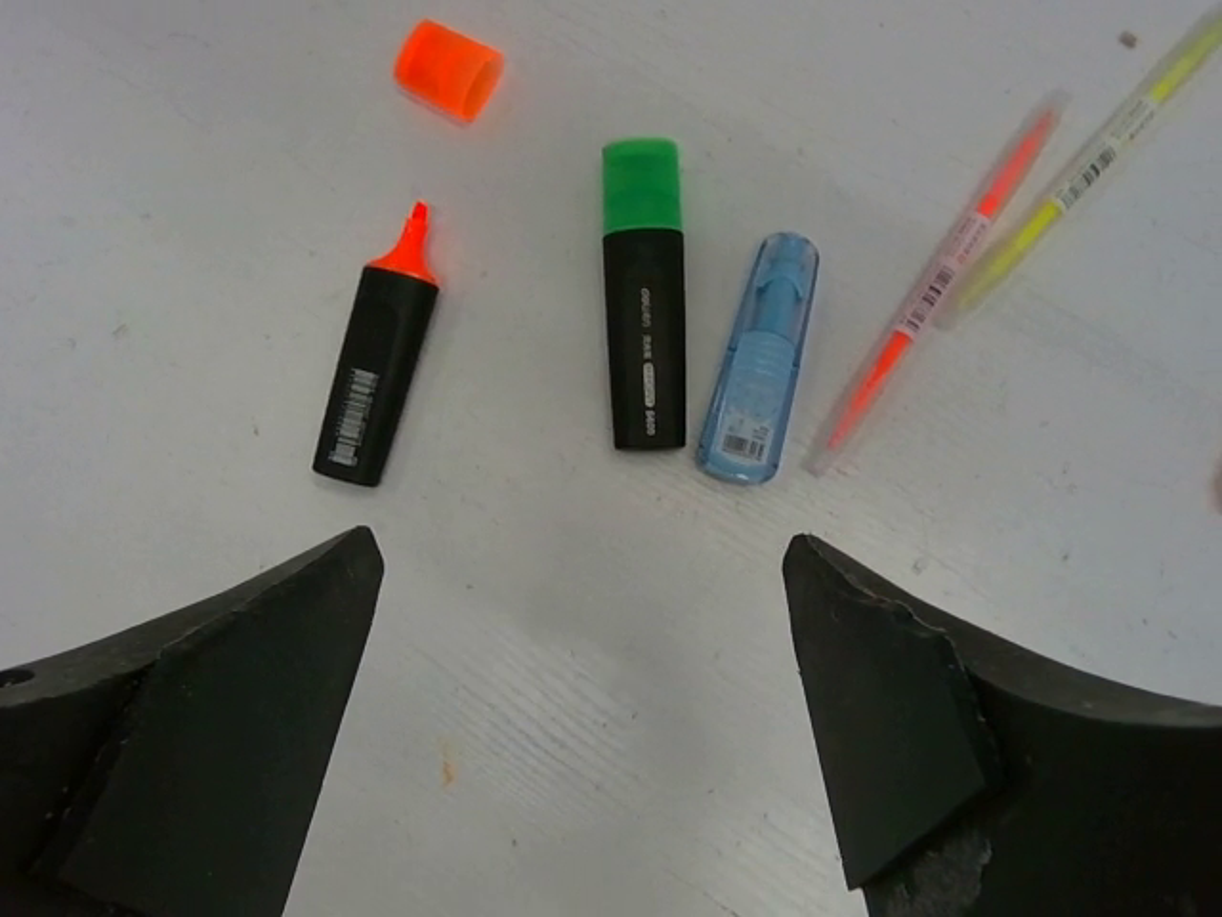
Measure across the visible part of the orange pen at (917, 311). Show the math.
Actual size ≈ 15.7 cm
Opposite edges: (812, 469), (1063, 94)
Size in pixels = √((1063 − 812)² + (469 − 94)²) = 451 px
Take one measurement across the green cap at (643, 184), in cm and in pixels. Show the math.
Actual size ≈ 2.5 cm
Opposite edges: (604, 187), (678, 183)
Size in pixels = √((678 − 604)² + (187 − 183)²) = 74 px
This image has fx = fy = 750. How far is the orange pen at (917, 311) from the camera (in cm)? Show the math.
Distance from the camera = focal length × actual size ÷ size in pixels = 750 × 15.7 ÷ 451 = 26.1 cm
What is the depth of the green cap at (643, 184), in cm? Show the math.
Distance from the camera = focal length × actual size ÷ size in pixels = 750 × 2.5 ÷ 74 = 25.3 cm
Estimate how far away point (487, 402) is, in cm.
26.2
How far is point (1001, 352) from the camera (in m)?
0.250
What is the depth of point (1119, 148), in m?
0.251
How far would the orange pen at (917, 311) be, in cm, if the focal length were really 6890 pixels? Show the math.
Distance from the camera = focal length × actual size ÷ size in pixels = 6890 × 15.7 ÷ 451 = 239.9 cm
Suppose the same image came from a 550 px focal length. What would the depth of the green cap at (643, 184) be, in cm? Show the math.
Distance from the camera = focal length × actual size ÷ size in pixels = 550 × 2.5 ÷ 74 = 18.6 cm
